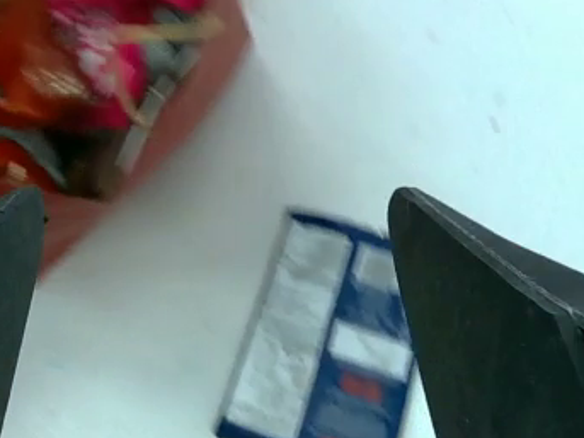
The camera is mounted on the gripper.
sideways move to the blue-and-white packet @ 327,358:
Right by 3.3 inches
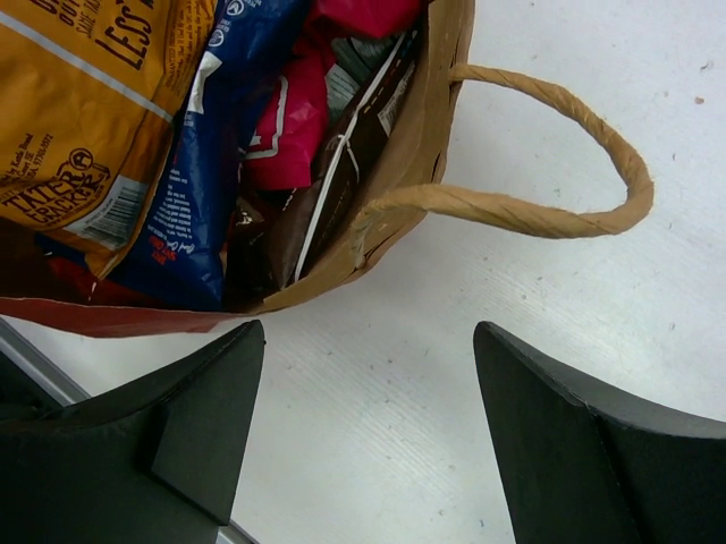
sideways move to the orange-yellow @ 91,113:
Left by 4.4 inches
